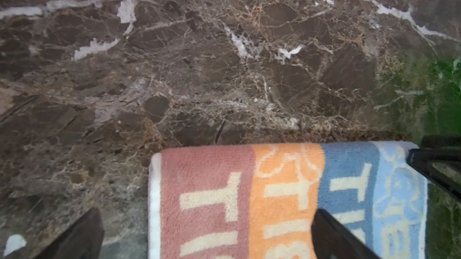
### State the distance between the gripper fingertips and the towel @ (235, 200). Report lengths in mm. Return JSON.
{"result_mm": 66}

